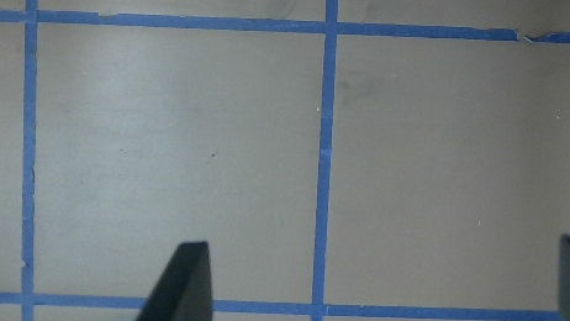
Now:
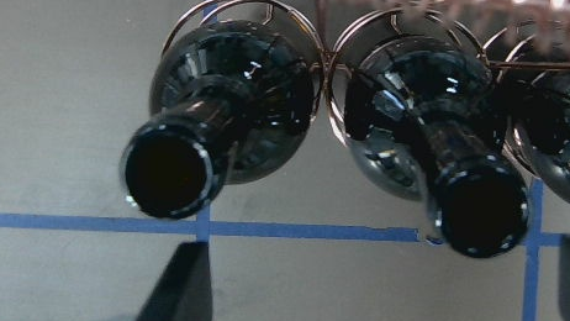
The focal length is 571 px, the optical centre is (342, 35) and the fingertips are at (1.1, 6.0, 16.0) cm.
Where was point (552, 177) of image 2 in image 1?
out of view
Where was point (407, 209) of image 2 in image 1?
[510, 10]
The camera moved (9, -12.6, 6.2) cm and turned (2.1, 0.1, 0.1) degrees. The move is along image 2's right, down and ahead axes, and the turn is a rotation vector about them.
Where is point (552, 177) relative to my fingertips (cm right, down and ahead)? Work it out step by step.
In image 1: out of view, so can't triangulate
Depth ≈ 25.6 cm
Right of the camera = (x - centre x) · depth / focal length = (552 - 342) · 25.6 / 571 = 9.4 cm
Down from the camera = (y - centre y) · depth / focal length = (177 - 35) · 25.6 / 571 = 6.4 cm
Offset = (right, down, depth) - fingertips = (9.4, 6.4, 25.6) - (1.1, 6.0, 16.0) = (8.3, 0.4, 9.6) cm
Would the fingertips close on that exact spot? no
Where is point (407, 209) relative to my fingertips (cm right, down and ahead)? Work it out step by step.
In image 1: (510, 10)
Lens distortion: small
With the camera's turn undone = (510, 10) rotated by (-2.1, -0.1, -0.1) degrees = (509, 31)
Shift in y = 31 - 209 = -178 px
Pixels from centre = 31 - 35 = -4 px
Depth = (focal length · move down - pixels from centre · move ahead) / shift = (571 · (-12.6) - (-4) · 6.2) / (-178) = (-7194.6 - (-24.8)) / (-178) = -7169.8 / (-178) = 40.3 cm
Right of the camera = (x - centre x) · depth / focal length = (407 - 342) · 40.3 / 571 = 4.6 cm
Down from the camera = (y - centre y) · depth / focal length = (209 - 35) · 40.3 / 571 = 12.3 cm
Offset = (right, down, depth) - fingertips = (4.6, 12.3, 40.3) - (1.1, 6.0, 16.0) = (3.5, 6.3, 24.3) cm
Would the fingertips close on that exact spot? no
